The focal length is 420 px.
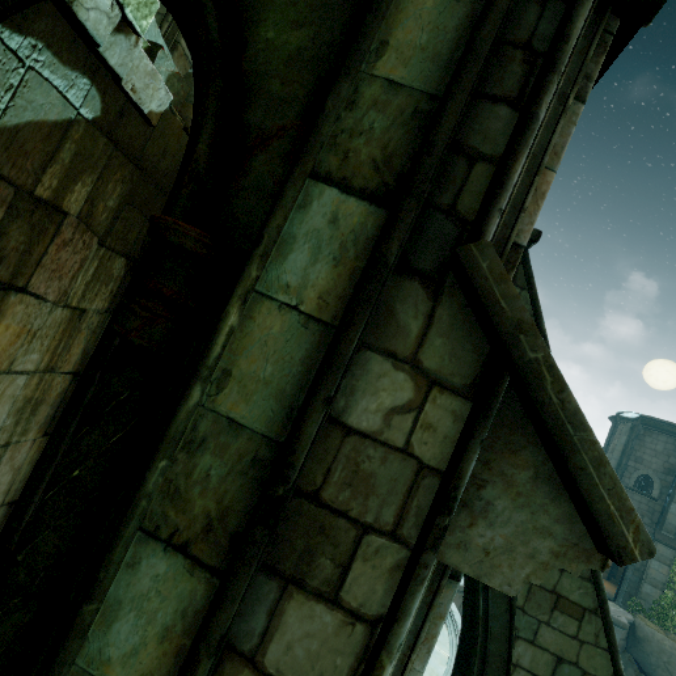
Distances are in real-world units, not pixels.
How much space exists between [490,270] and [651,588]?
1100 inches

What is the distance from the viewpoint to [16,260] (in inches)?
156

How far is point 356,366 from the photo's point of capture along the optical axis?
1587 mm

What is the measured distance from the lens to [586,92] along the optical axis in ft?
6.02

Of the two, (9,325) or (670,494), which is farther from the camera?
(670,494)

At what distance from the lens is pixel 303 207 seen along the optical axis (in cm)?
160

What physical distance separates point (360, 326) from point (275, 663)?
1209 millimetres

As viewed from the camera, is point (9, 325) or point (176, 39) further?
point (176, 39)

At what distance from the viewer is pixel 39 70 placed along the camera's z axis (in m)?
3.37

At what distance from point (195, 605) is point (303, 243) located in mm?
1347

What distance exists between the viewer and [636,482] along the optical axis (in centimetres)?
2418

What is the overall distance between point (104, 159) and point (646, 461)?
29.1 metres

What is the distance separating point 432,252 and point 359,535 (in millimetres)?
1074

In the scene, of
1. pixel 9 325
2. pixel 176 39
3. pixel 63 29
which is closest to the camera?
pixel 63 29

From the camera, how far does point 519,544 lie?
1.50 m

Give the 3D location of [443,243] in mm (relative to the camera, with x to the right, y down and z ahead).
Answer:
(403, -369, 1612)

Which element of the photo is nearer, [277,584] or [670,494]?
[277,584]

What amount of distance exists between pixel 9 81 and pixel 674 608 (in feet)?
99.8

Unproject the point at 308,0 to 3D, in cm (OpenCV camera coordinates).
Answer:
(-13, -147, 175)

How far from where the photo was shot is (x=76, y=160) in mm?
4107

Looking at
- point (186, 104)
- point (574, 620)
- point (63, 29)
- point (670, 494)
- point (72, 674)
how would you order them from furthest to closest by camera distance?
1. point (670, 494)
2. point (186, 104)
3. point (574, 620)
4. point (63, 29)
5. point (72, 674)

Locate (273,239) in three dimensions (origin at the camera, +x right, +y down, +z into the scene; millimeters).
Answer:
(-249, -380, 1574)

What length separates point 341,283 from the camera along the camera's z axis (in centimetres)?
156
